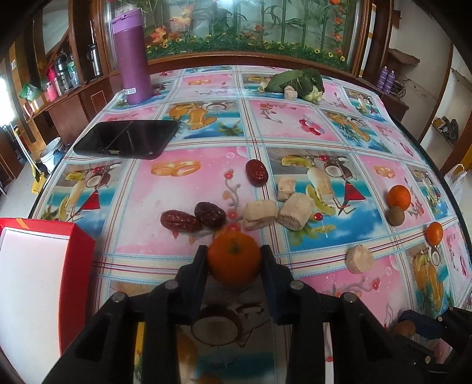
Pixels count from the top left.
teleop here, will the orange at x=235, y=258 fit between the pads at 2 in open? Yes.
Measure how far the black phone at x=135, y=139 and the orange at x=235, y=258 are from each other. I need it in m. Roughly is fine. I get 0.20 m.
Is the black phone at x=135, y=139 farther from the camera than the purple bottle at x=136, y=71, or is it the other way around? The purple bottle.
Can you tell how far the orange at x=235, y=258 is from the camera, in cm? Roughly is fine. Around 10 cm.
